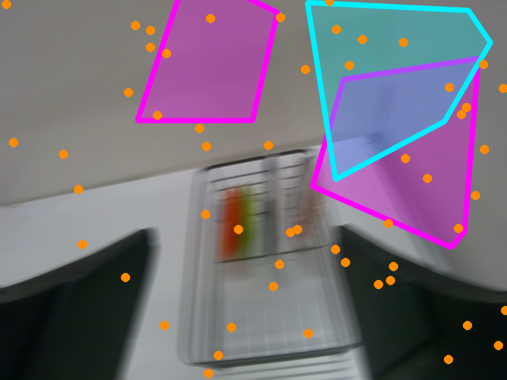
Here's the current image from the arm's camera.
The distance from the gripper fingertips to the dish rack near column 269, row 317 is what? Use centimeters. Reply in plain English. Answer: 44.8 cm from the fingertips.
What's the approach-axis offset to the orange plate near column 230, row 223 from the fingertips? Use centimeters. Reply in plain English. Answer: I'd say 23.1 cm.
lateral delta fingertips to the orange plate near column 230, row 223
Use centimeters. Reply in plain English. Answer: That's 3.8 cm to the left.
